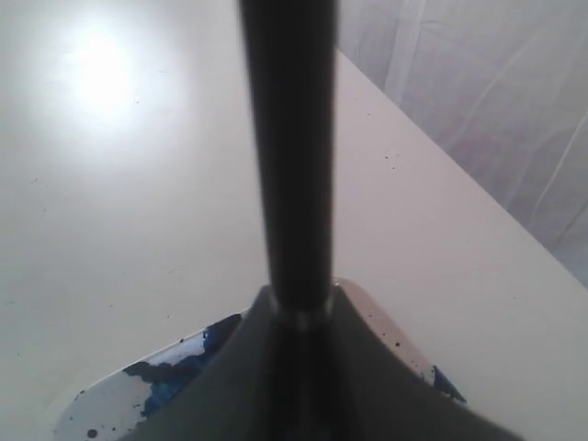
please estimate depth for pixel (553,199)
A rough figure will do. Tell me briefly.
The camera is 52 centimeters from pixel (553,199).
Range to pixel (502,305)? A rough figure will do. Tell me briefly.
Estimated at 40 centimeters.
How much distance separates the camera from pixel (49,389)? A rough figure will do. Tell me briefly.
30 centimeters from the camera.
Pixel (161,71) vs pixel (525,330): how much deeper into the scene is the first? A rough figure will do. Tell me briefly.
Pixel (161,71) sits 28 centimeters further back.
What distance is pixel (129,319) from the camera at? A rough figure will do. Tell me briefly.
About 35 centimeters from the camera.
depth of pixel (428,47)
A rough figure will do. Tell me briefly.
About 68 centimeters from the camera.
